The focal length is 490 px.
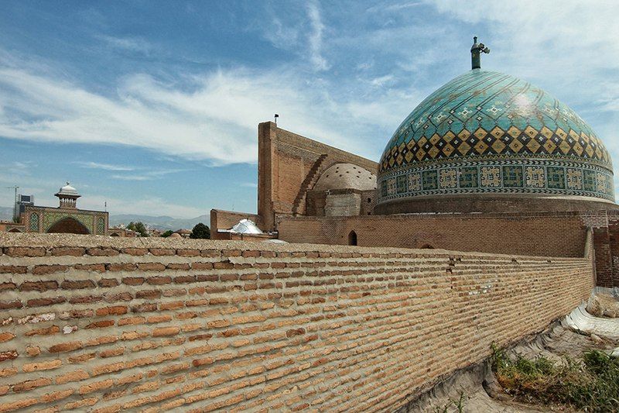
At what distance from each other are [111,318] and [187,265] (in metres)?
0.47

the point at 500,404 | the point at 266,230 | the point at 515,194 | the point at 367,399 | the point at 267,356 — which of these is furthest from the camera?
the point at 266,230

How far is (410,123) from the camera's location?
56.9 feet

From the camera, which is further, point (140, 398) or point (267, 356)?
point (267, 356)

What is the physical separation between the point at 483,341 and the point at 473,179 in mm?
10235

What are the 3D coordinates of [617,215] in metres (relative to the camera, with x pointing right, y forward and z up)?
(7.10, 11.36, -0.21)

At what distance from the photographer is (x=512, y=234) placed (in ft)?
40.3

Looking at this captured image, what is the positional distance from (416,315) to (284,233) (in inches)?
563

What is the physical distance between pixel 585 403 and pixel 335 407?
107 inches

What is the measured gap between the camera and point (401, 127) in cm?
1786

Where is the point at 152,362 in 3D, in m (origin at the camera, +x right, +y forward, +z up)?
(-0.75, 2.34, -0.74)

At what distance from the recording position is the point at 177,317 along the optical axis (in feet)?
8.15

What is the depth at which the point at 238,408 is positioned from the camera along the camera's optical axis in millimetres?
2678

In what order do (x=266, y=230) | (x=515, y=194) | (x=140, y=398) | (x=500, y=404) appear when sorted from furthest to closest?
(x=266, y=230), (x=515, y=194), (x=500, y=404), (x=140, y=398)

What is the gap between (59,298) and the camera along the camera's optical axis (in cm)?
208

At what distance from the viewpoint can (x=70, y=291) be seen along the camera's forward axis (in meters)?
2.12

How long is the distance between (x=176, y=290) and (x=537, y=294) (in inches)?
244

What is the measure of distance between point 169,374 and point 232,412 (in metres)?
0.47

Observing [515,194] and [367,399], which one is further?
[515,194]

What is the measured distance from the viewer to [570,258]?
9195 millimetres

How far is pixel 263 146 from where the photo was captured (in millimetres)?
23672

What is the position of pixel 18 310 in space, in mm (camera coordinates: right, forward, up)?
(-1158, 1960, -413)

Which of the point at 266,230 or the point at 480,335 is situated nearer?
the point at 480,335
